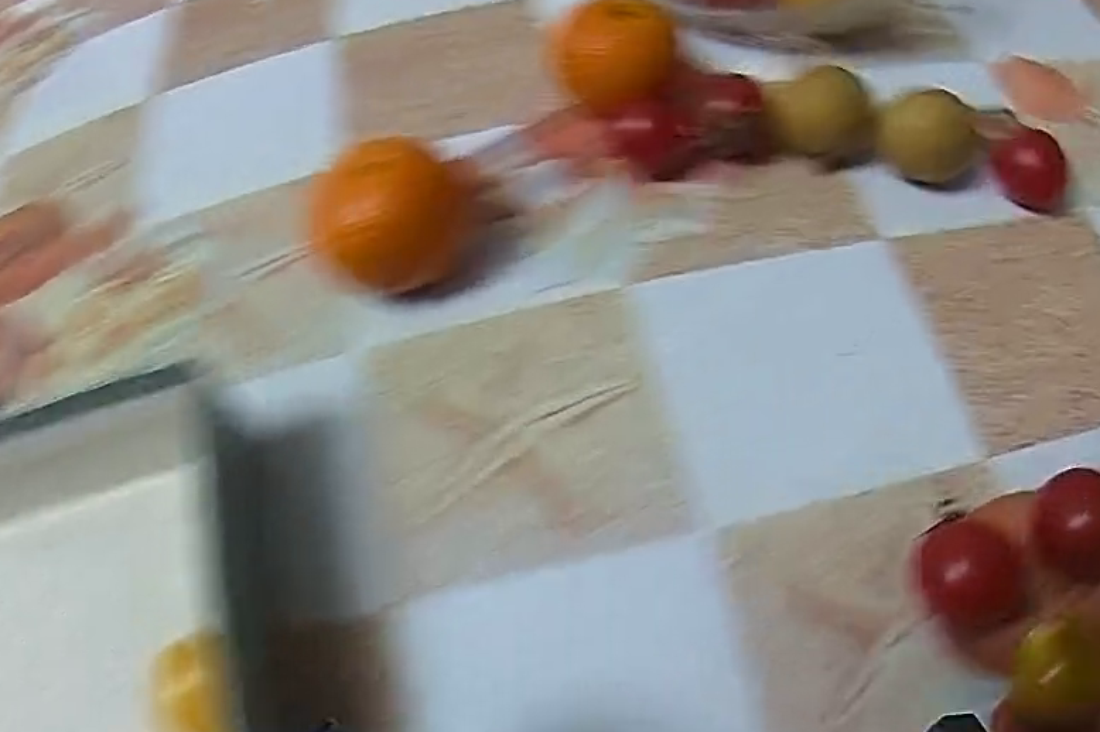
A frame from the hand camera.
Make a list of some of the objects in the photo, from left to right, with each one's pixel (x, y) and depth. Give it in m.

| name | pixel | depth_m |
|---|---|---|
| red cherry tomato | [651, 137] | 0.206 |
| red cherry tomato | [727, 112] | 0.206 |
| green-brown round fruit | [823, 113] | 0.203 |
| green-brown round fruit | [929, 137] | 0.199 |
| red cherry tomato | [967, 574] | 0.157 |
| red cherry tomato | [1030, 166] | 0.202 |

